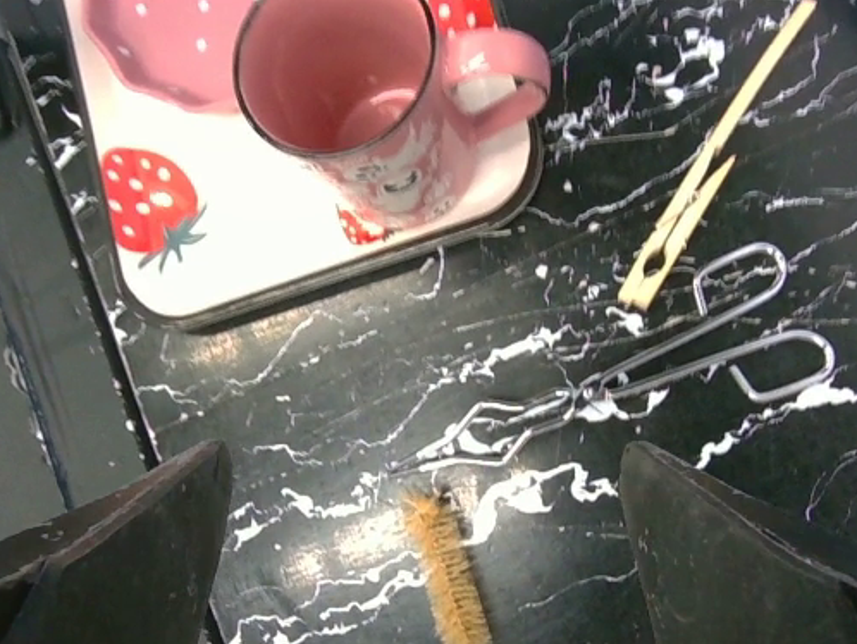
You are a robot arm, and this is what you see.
(1) Would the left arm have the shorter reach to the strawberry tray at (x=228, y=231), if arms stood at the photo's left and right edges?
Solution: yes
(2) To get the strawberry tray at (x=228, y=231) more centred, should the arm rotate the camera a bit right?
Solution: no
